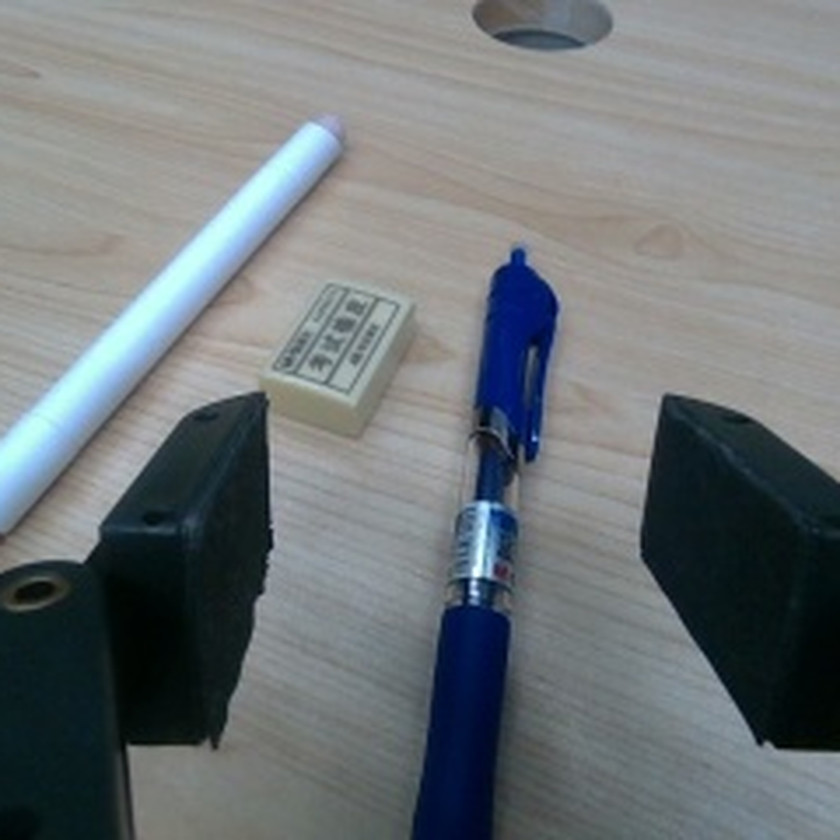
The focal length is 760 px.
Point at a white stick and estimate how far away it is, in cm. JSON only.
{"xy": [152, 334], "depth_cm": 16.6}
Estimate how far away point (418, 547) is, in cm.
14.5
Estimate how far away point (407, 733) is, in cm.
12.5
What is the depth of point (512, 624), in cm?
13.6
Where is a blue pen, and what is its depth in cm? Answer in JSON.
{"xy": [484, 540], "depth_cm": 13.4}
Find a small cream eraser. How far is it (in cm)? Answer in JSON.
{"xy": [337, 362], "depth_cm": 15.6}
